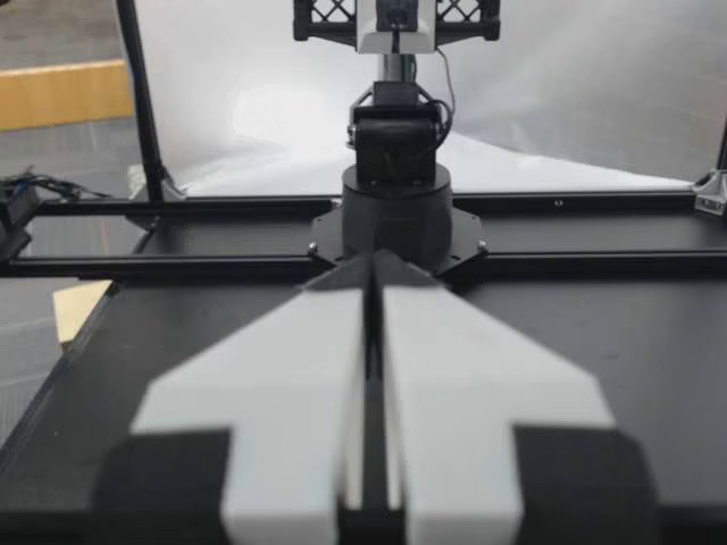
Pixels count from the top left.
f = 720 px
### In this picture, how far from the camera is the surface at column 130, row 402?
61.6 centimetres

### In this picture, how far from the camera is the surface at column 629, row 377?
62.5 centimetres

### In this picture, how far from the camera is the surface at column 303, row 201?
96.8 centimetres

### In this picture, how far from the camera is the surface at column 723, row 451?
54.2 centimetres

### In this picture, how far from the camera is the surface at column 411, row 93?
63.3 centimetres

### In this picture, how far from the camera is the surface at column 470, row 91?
119.5 centimetres

